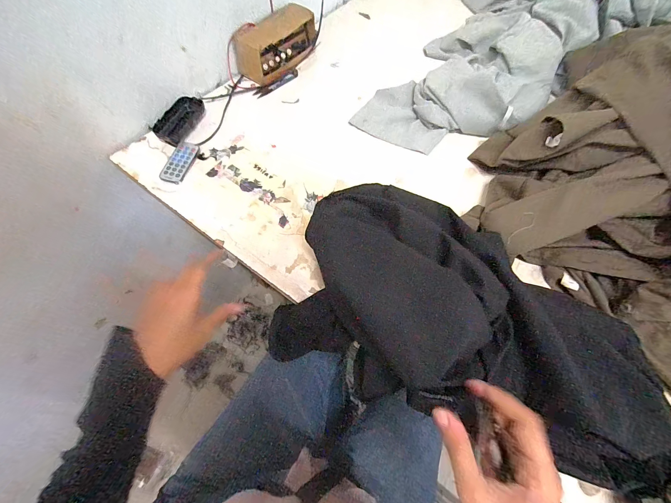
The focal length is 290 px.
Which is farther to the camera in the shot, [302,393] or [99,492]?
[302,393]

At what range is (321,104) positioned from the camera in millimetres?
580

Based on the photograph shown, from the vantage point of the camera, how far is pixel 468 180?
0.50m

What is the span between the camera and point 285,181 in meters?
0.49

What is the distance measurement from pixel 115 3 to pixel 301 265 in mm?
456

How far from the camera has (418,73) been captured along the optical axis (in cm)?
61.2

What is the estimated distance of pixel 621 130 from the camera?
388mm

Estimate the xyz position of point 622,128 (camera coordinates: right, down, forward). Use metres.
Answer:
(0.391, -0.167, 0.389)

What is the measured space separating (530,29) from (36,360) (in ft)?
3.98

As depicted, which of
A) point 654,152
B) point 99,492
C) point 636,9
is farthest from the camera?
point 636,9

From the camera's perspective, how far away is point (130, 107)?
1.591 feet

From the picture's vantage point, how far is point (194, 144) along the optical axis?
1.703 feet

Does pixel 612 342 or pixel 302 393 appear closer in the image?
pixel 612 342

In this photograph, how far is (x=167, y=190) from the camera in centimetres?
46.8

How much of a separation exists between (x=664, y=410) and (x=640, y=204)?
242mm

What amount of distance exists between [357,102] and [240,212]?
332 mm

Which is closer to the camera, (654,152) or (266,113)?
(654,152)

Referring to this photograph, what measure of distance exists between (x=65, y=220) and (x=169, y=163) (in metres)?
0.21

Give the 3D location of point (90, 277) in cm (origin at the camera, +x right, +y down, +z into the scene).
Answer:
(-51.5, 5.5, 60.1)

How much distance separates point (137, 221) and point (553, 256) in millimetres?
785

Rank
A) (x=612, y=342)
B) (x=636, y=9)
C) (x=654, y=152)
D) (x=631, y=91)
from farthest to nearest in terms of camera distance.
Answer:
(x=636, y=9) → (x=631, y=91) → (x=654, y=152) → (x=612, y=342)

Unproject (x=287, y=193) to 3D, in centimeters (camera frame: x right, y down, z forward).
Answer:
(-8.1, -9.7, 48.4)

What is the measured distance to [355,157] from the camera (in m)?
0.53
